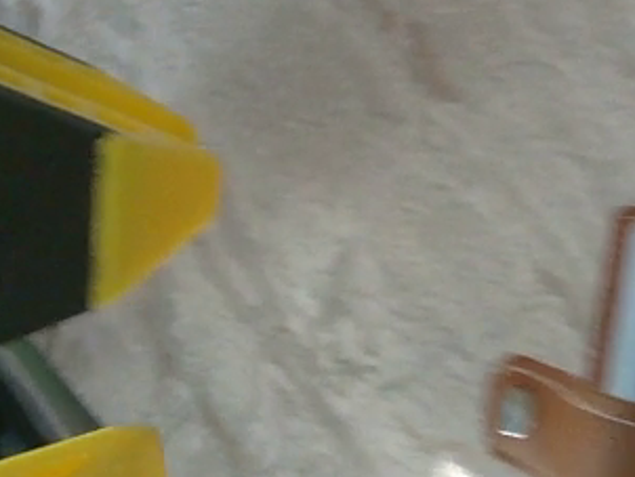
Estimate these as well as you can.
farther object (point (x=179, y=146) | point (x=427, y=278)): point (x=427, y=278)
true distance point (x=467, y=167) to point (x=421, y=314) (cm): 5
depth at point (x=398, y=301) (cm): 25
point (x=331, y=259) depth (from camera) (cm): 27
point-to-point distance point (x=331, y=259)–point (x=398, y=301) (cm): 3
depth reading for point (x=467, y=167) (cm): 24
